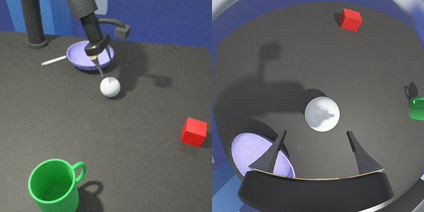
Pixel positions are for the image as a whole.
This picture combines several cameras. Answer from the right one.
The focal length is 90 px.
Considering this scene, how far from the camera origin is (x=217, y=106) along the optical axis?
0.630ft

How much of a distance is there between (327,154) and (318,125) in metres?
0.12

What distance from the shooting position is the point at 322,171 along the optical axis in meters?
0.22

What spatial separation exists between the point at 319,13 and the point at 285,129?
38.1 cm

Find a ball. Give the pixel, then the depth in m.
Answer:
[322,114], 0.146 m

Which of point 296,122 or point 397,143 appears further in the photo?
point 397,143

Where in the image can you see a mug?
[418,108]

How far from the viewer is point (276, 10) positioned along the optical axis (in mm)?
194

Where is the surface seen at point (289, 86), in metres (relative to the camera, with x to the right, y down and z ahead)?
(-0.066, -0.045, 0.207)

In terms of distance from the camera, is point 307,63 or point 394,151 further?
point 394,151

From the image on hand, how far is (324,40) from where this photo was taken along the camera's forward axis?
20.9cm

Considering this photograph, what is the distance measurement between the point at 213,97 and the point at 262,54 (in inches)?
10.49

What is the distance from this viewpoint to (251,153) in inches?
7.83

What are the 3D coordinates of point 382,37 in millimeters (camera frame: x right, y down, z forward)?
(239, -251, 219)

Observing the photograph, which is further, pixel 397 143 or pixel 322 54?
pixel 397 143

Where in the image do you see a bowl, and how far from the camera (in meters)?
[254, 150], 0.200 meters

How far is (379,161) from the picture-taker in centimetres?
22.8

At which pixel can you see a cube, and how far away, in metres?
(350,19), 0.168 metres

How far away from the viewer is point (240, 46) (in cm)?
19.2

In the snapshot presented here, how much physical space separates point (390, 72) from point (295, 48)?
0.969 feet

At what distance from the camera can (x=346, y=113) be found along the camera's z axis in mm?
216
